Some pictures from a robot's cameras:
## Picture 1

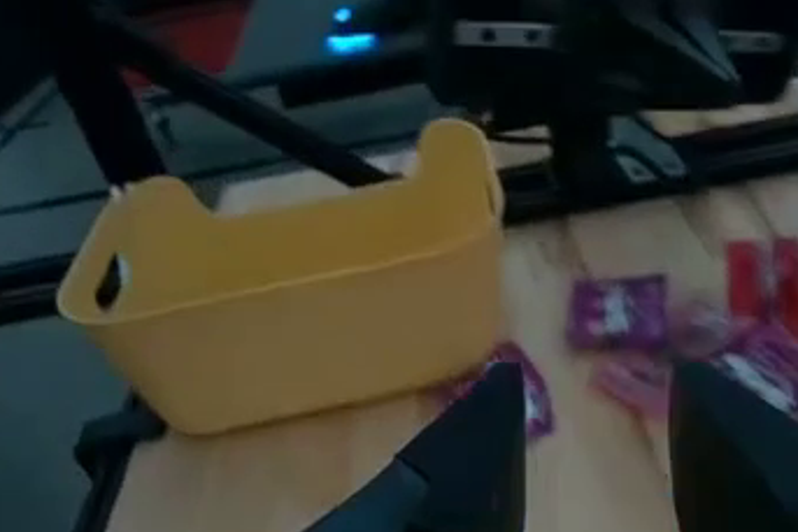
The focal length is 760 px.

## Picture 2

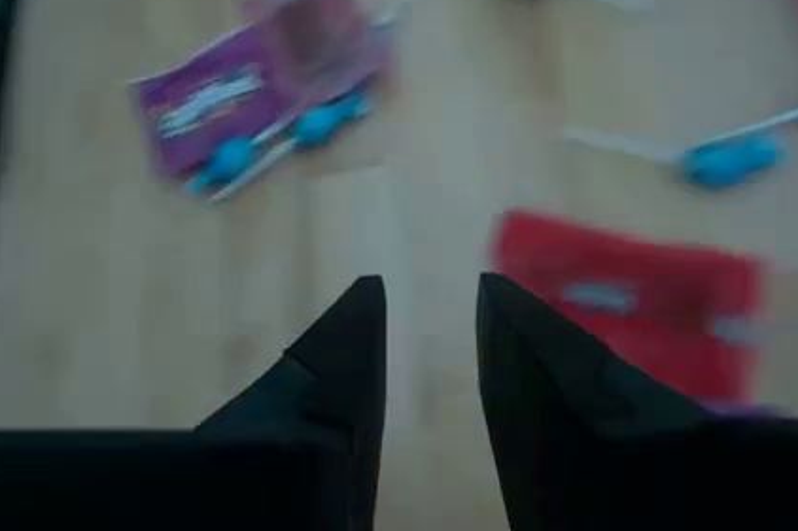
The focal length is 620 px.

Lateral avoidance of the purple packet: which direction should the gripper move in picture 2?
right

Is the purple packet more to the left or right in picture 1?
right

